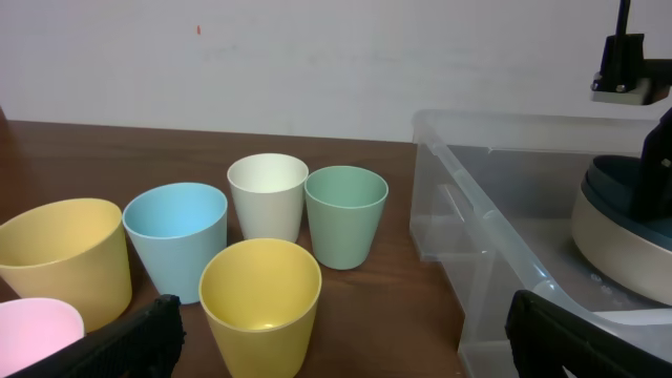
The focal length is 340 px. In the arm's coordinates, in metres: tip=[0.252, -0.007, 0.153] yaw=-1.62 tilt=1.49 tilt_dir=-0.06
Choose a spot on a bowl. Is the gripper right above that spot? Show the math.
Bowl: at (620, 236)
Spot straight below the gripper: below the image
Gap right in the image ≈ 0.262 m
Gap up in the image ≈ 0.173 m
Image right, in the arm's axes = (cos(yaw), sin(yaw)) = (cos(-1.62), sin(-1.62)) = (-0.049, -0.999)
Image up, in the arm's axes = (-sin(yaw), cos(yaw)) = (0.999, -0.049)
Move = gap right × image right + gap up × image up = 0.262 × (-0.049, -0.999) + 0.173 × (0.999, -0.049) = (0.160, -0.270) m
Goal = tip + move = (0.252, -0.007) + (0.160, -0.270) = (0.412, -0.277) m
Length of the move = √(0.160² + (-0.270)²) = 0.314 m
Lined up (within 0.02 m)? 0.314 ≥ 0.02, so no
